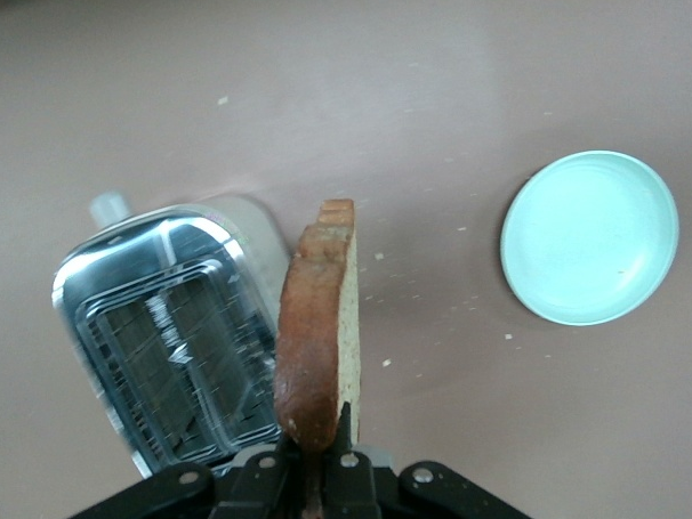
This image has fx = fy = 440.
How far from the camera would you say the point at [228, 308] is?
roughly 13.1 inches
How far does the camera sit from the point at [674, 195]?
roughly 19.9 inches
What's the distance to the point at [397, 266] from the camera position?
roughly 20.2 inches
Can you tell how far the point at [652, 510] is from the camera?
roughly 23.1 inches
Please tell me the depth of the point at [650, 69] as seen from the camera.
roughly 18.8 inches
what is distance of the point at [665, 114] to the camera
roughly 19.2 inches
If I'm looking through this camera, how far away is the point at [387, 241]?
roughly 20.0 inches
